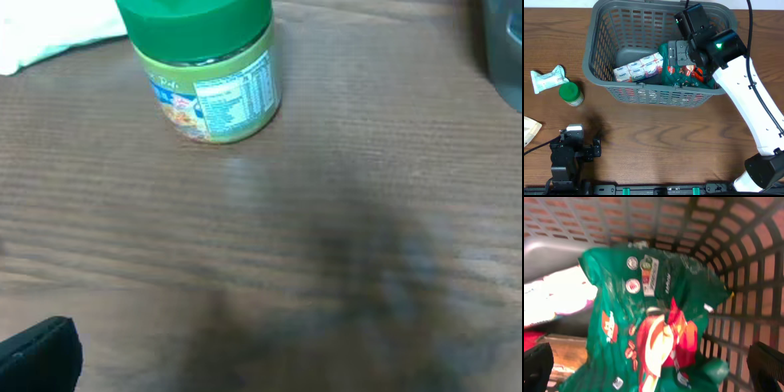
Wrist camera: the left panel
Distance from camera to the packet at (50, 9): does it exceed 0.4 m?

no

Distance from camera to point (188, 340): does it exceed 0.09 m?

yes

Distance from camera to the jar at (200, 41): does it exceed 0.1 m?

yes

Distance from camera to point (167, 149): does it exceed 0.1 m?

yes

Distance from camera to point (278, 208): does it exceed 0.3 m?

no

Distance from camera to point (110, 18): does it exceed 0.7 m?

no

